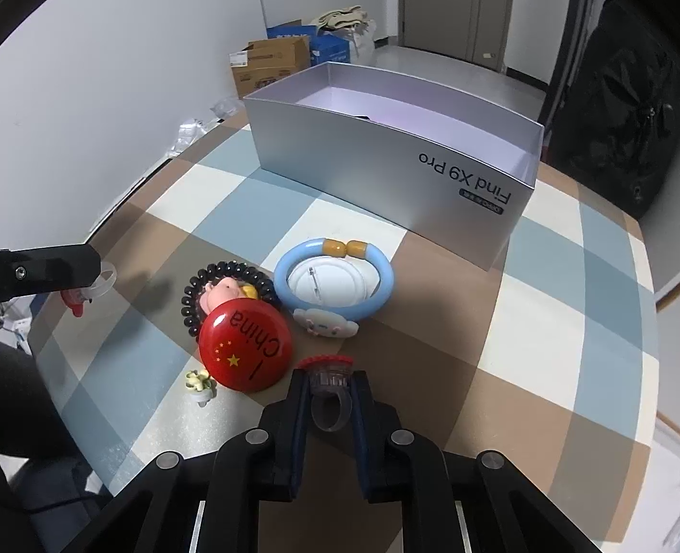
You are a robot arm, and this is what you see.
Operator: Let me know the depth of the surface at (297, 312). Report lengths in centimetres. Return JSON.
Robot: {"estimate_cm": 13.0}
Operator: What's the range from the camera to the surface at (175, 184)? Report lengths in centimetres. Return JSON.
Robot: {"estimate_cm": 21.6}
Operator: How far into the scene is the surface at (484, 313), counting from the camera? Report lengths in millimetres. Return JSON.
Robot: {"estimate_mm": 141}
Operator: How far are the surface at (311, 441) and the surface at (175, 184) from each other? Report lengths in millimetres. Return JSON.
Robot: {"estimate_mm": 224}
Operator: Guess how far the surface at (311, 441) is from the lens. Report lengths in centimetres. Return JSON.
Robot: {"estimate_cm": 11.0}
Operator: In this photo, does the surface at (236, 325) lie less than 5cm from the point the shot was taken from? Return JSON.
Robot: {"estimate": false}
